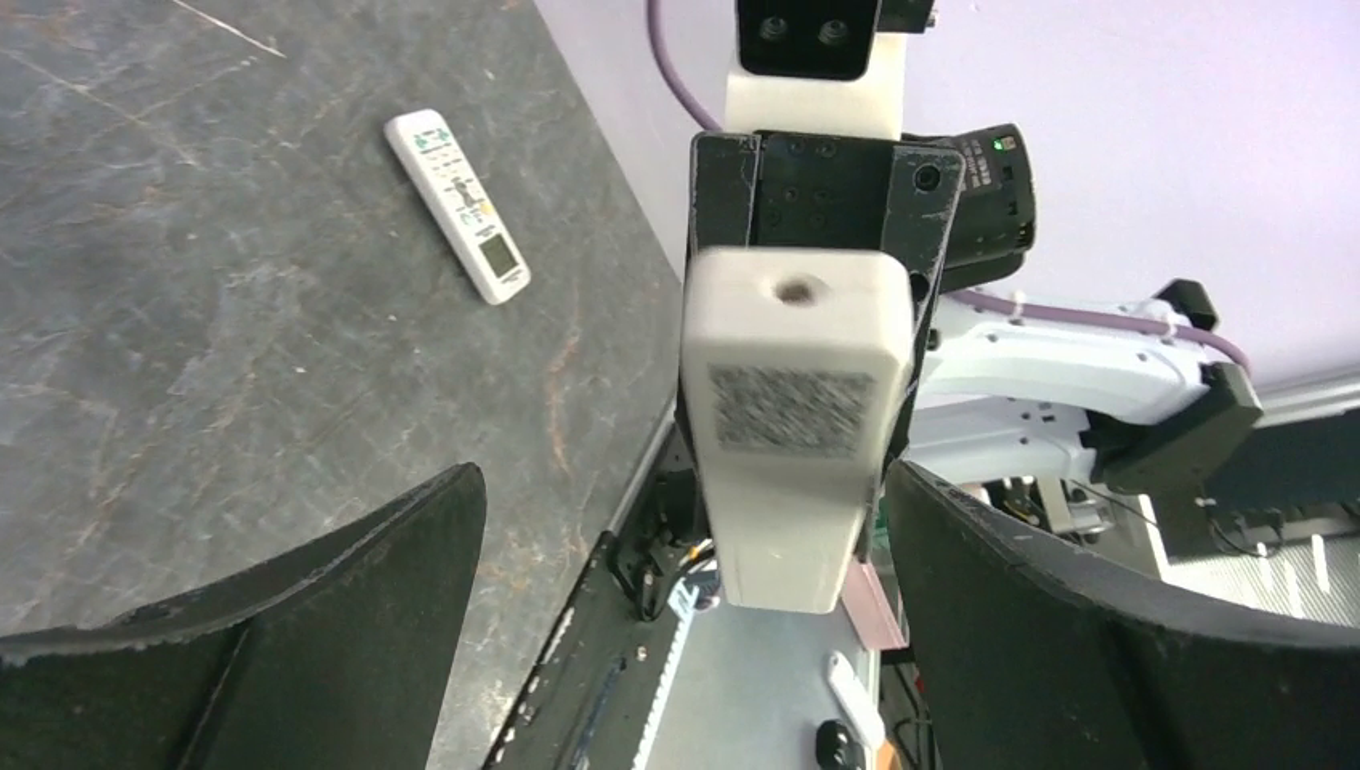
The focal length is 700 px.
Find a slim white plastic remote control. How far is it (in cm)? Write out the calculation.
Position in the image: (417, 132)
Edge pixels: (406, 114), (512, 295)
Apparent span = √((512 - 406)² + (295 - 114)²) = 210 px
Actual span ≈ 13.1 cm
Distance = focal length × actual span / apparent span = 700 × 13.1 / 210 = 43.7 cm
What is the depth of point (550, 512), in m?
0.484
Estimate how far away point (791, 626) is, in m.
0.791
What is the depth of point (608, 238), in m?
0.667
